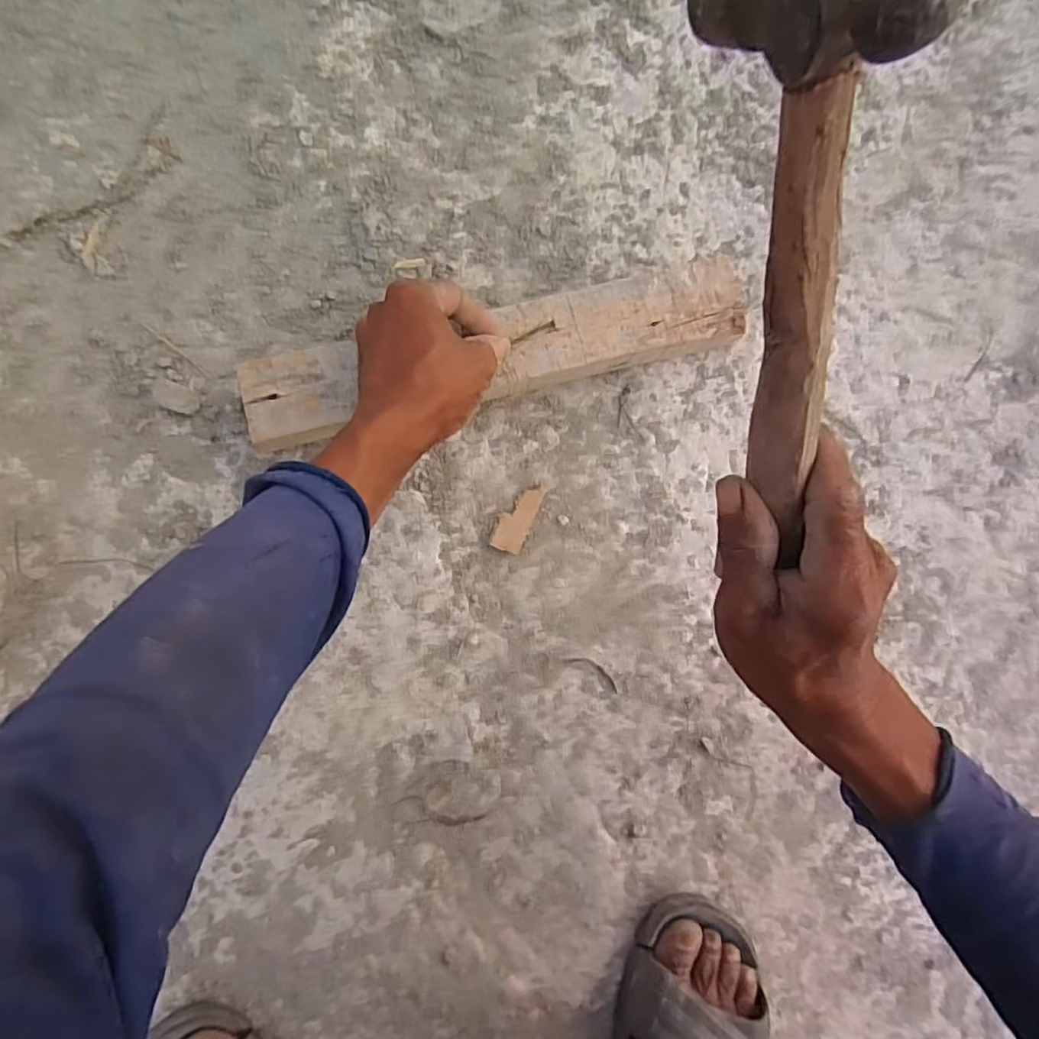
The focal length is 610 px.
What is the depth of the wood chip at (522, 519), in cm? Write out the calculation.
Edge pixels: (539, 484), (507, 554)
Real span ≈ 5.8 cm
Span in the image = √((539 - 507)² + (554 - 484)²) = 77 px
Distance from the camera = focal length × real span / span in the image = 610 × 5.8 / 77 = 45.9 cm
